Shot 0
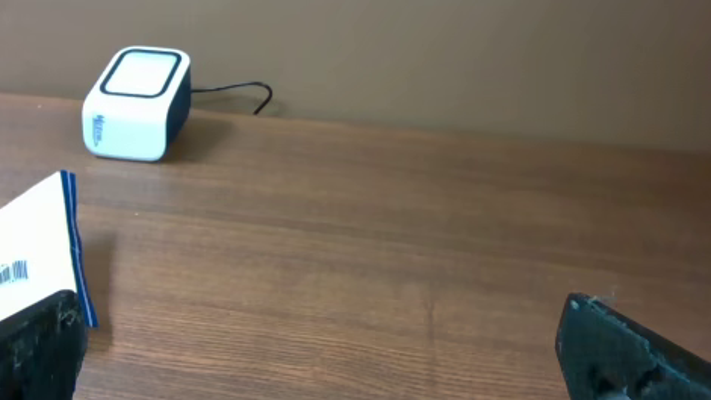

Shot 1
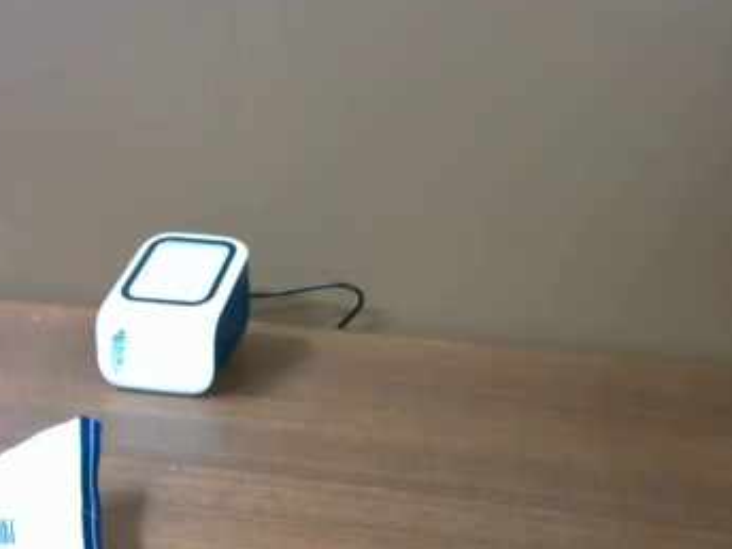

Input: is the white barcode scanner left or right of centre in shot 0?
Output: Left
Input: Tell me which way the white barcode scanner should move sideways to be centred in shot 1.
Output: Right
